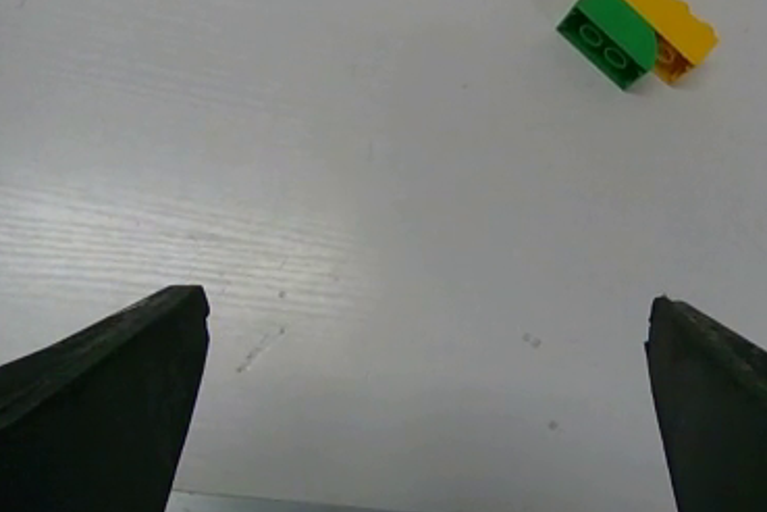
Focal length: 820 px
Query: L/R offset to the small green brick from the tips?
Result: About 7.2 centimetres right, I think.
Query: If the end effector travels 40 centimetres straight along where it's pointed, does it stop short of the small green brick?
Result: No.
